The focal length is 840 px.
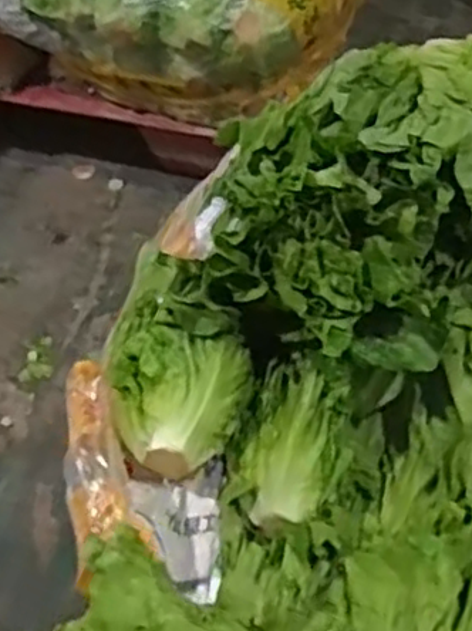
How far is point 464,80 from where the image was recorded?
1.790ft

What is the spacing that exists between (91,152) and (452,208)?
2.790 ft

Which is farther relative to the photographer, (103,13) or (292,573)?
(103,13)

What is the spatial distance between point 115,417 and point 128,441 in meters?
0.017

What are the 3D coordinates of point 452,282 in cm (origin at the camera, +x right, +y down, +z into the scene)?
(14.8, -2.3, 56.8)

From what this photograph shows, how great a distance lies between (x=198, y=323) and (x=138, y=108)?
2.141 feet

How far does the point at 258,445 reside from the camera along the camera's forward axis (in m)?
0.551

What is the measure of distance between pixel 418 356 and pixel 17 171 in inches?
35.61

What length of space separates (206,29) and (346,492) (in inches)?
23.40

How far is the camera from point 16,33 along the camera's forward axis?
1.069m

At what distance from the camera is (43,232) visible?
119.4cm

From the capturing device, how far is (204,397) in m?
0.528

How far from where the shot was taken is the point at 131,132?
1239 mm

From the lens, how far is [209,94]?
1.052 metres

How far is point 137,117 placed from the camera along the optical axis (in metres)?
1.146

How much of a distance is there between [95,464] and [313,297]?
16.8 centimetres

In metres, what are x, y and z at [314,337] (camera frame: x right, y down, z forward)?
(0.050, 0.014, 0.527)

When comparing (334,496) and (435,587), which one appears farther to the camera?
(334,496)

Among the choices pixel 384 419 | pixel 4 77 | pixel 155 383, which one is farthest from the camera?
pixel 4 77

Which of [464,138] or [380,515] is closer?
[464,138]

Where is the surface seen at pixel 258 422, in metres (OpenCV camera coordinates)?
(0.015, 0.071, 0.558)

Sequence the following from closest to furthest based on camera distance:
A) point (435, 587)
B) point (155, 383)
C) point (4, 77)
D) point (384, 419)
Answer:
point (435, 587), point (155, 383), point (384, 419), point (4, 77)

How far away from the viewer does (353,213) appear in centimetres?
51.5
